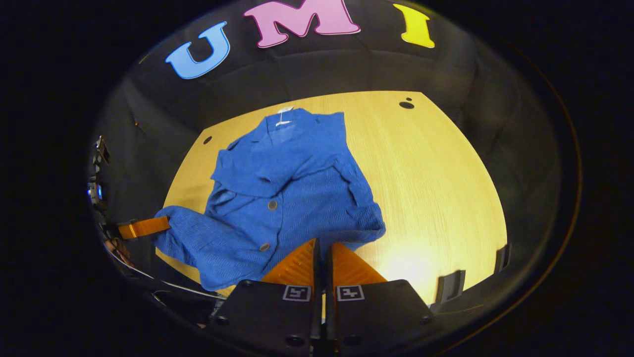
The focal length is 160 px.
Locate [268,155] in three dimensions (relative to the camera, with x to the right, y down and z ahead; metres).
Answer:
(-0.129, -0.079, 0.387)

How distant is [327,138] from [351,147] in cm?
6.6

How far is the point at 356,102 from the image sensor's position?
0.515 meters

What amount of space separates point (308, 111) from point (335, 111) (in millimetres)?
101

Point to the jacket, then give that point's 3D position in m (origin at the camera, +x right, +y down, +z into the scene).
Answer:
(288, 188), at (-0.064, 0.015, 0.327)

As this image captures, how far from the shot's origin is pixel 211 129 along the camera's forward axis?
65.5cm

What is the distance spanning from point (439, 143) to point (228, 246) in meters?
0.561

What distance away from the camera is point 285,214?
293 millimetres

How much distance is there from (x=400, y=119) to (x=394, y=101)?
147mm

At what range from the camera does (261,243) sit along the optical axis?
25.5 cm

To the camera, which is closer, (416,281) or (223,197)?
(416,281)

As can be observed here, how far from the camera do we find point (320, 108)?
53.1cm

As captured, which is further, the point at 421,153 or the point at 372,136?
the point at 372,136

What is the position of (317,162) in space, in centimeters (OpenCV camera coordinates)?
(-0.2, -4.8, 34.1)

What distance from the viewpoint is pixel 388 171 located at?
31.7 cm

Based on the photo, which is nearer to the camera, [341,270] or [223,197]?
[341,270]

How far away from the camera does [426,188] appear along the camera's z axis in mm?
273

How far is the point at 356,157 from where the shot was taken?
35.6cm
